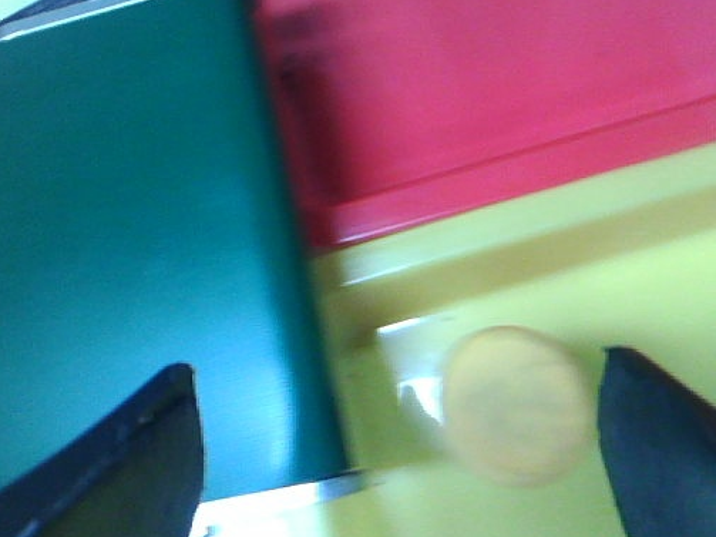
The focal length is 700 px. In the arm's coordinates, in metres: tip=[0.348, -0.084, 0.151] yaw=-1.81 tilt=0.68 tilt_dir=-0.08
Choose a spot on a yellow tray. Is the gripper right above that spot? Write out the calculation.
Yellow tray: pixel (705, 257)
Going straight down, the gripper lands at: (441, 421)
Gap right in the image ≈ 0.088 m
Gap up in the image ≈ 0.056 m
Image right, in the arm's axes = (cos(yaw), sin(yaw)) = (cos(-1.81), sin(-1.81)) = (-0.237, -0.972)
Image up, in the arm's axes = (-sin(yaw), cos(yaw)) = (0.972, -0.237)
Move = gap right * image right + gap up * image up = 0.088 * (-0.237, -0.972) + 0.056 * (0.972, -0.237) = (0.034, -0.099) m
New position = tip + move = (0.348, -0.084) + (0.034, -0.099) = (0.382, -0.183) m
Length of the move = sqrt(0.034^2 + (-0.099)^2) = 0.105 m
Lined up (within 0.02 m)? 0.105 >= 0.02, so no
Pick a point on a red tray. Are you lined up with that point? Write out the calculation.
Red tray: pixel (477, 49)
Going straight down, the gripper lands at: (441, 421)
Gap right in the image ≈ 0.014 m
Gap up in the image ≈ 0.144 m
Image right, in the arm's axes = (cos(yaw), sin(yaw)) = (cos(-1.81), sin(-1.81)) = (-0.237, -0.972)
Image up, in the arm's axes = (-sin(yaw), cos(yaw)) = (0.972, -0.237)
Move = gap right * image right + gap up * image up = 0.014 * (-0.237, -0.972) + 0.144 * (0.972, -0.237) = (0.137, -0.048) m
New position = tip + move = (0.348, -0.084) + (0.137, -0.048) = (0.485, -0.132) m
Length of the move = sqrt(0.137^2 + (-0.048)^2) = 0.145 m
Lined up (within 0.02 m)? 0.145 >= 0.02, so no
